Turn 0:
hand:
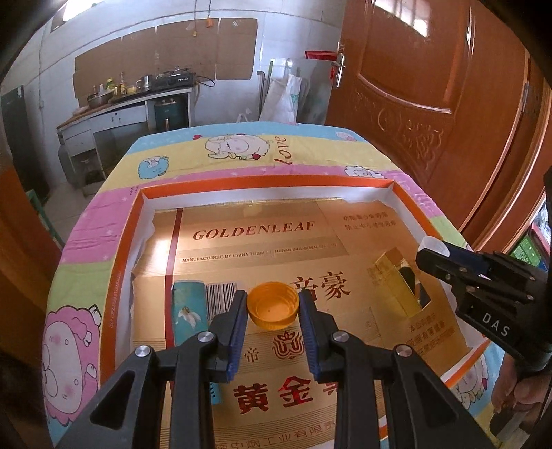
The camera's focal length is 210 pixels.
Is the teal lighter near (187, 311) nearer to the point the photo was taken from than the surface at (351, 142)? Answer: yep
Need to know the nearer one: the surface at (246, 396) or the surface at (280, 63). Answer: the surface at (246, 396)
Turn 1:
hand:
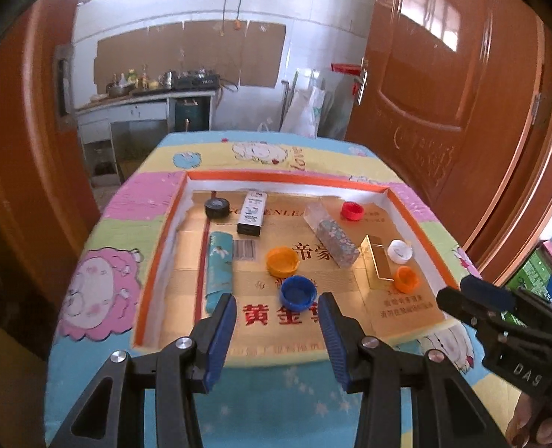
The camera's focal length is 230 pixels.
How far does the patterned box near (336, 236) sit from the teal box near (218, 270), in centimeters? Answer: ~12.0 cm
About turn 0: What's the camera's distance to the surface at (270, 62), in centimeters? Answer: ~145.5 cm
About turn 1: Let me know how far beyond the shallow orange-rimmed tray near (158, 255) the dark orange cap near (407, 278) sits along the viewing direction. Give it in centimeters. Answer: ~3.9 cm
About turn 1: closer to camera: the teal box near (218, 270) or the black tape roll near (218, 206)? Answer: the teal box
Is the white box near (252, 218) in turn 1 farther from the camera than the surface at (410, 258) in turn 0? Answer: yep
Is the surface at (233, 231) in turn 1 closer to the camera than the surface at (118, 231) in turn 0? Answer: nope
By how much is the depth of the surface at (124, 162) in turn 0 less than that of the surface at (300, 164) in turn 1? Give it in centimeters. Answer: 12.8 cm
